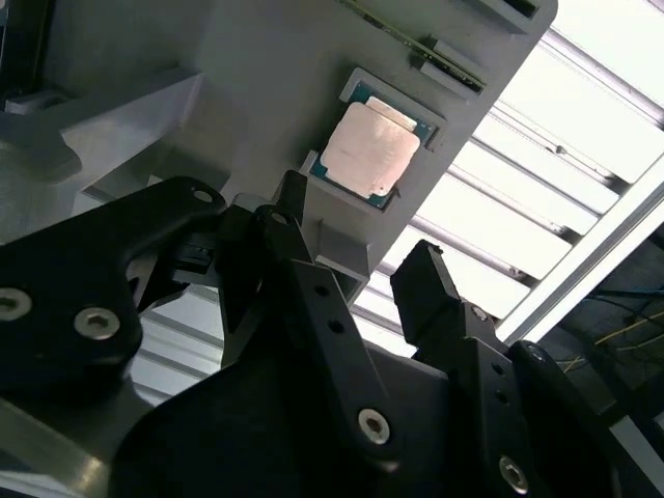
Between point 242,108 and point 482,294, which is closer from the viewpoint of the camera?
point 242,108

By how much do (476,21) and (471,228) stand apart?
11.9 centimetres

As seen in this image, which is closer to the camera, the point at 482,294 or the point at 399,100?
the point at 399,100

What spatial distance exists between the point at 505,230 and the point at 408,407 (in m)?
0.213

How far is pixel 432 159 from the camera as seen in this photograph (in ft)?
0.763

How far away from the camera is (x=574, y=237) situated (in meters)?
0.265

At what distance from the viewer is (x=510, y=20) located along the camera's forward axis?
0.585 feet

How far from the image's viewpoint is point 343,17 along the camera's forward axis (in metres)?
0.199

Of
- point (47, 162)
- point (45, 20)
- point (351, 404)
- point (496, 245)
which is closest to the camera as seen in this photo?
point (351, 404)

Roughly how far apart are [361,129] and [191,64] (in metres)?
0.094

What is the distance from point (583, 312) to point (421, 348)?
1411mm

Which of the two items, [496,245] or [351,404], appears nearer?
[351,404]

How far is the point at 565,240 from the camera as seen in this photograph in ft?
0.875

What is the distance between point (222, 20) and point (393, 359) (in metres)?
0.189

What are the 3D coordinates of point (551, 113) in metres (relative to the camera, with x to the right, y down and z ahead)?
(0.123, -0.074, 0.227)

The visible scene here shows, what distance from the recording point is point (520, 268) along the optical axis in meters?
0.276

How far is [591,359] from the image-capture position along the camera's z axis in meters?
1.347

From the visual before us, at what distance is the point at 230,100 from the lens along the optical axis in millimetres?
220

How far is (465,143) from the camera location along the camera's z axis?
0.229m

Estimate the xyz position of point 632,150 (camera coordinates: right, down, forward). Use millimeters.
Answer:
(176, -56, 237)

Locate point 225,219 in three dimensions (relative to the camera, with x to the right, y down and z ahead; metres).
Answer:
(-0.028, -0.007, 0.110)

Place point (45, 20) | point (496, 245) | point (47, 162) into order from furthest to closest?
point (496, 245)
point (45, 20)
point (47, 162)

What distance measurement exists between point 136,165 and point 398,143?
0.495ft
